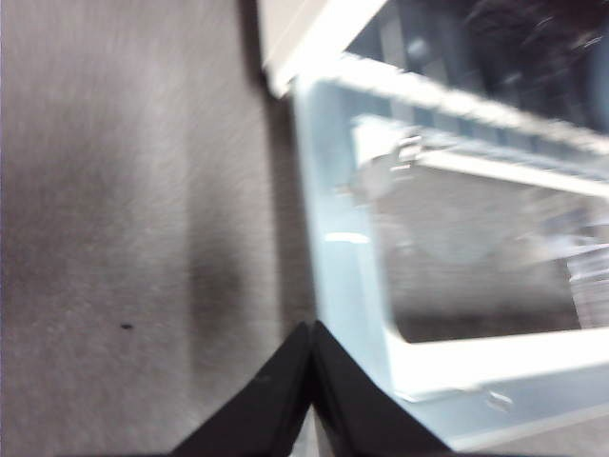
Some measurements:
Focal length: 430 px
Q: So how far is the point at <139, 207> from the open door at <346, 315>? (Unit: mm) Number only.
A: 99
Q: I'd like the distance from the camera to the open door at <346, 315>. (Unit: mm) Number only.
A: 169
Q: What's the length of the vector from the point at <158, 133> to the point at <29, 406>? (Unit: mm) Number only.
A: 119
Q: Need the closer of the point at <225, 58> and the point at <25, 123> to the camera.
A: point at <25, 123>
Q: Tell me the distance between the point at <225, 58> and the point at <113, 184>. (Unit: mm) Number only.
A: 94
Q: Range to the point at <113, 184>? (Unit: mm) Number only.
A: 183
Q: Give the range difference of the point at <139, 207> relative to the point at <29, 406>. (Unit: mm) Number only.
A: 39
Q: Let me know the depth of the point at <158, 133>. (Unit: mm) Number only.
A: 199
